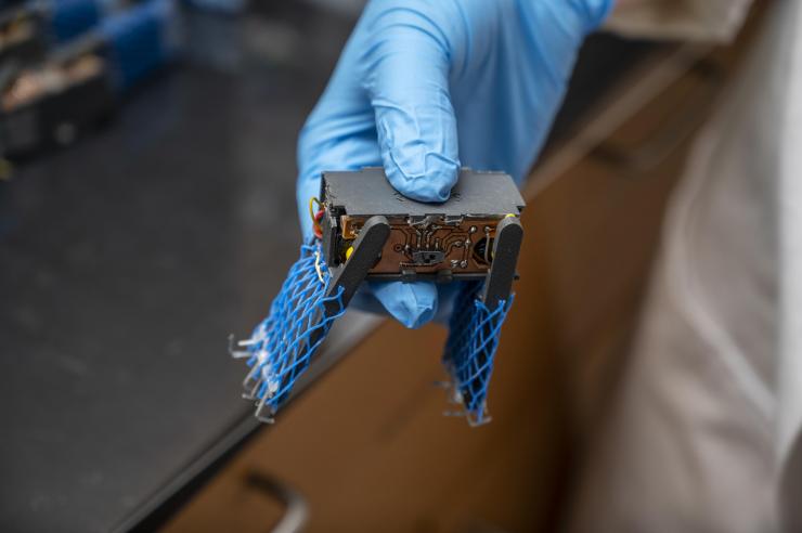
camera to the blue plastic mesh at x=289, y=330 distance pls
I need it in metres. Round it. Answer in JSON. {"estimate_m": 0.34}
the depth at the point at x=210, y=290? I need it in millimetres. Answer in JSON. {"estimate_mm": 457}
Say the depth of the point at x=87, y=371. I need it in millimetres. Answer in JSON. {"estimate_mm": 421}
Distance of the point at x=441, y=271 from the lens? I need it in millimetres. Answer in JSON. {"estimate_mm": 337}
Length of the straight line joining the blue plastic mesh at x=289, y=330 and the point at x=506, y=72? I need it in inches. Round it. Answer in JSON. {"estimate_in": 5}
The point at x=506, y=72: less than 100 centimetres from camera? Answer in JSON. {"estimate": true}
